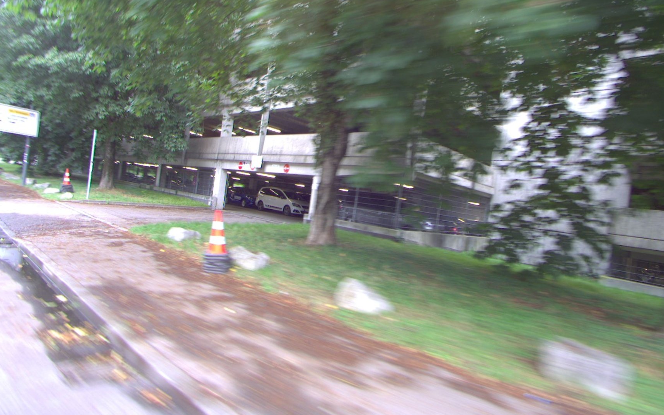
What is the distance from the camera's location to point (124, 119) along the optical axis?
19565 millimetres

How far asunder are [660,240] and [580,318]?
8674 millimetres

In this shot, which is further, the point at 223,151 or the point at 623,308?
the point at 223,151

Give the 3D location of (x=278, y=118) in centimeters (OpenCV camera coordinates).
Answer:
(-291, -470, 2097)

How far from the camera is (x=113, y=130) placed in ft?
62.2

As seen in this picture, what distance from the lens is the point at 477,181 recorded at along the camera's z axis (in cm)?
547

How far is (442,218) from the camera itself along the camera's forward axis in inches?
583

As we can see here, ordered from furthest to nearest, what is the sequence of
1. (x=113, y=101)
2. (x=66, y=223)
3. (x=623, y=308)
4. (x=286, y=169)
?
(x=113, y=101), (x=286, y=169), (x=66, y=223), (x=623, y=308)

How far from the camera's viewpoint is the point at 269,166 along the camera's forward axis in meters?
17.8

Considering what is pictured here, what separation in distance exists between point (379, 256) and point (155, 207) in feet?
43.3

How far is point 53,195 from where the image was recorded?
55.4 feet

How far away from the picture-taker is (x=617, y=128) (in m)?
4.36

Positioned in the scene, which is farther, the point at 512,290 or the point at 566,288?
the point at 566,288

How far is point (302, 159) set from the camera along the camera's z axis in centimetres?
1586

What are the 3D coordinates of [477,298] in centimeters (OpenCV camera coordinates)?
(259, 155, 672)

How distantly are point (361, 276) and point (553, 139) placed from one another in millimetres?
5465

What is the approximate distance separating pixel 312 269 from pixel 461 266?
397cm

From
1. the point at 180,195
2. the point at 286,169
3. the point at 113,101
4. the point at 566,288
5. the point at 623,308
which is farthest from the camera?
the point at 180,195

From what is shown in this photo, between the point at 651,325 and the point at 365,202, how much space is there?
341 inches

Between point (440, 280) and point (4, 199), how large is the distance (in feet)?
53.6

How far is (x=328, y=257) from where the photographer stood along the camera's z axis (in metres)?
8.40

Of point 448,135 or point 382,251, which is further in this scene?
point 382,251

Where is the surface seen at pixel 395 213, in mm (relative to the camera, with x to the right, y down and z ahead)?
(2141, 196, 12786)
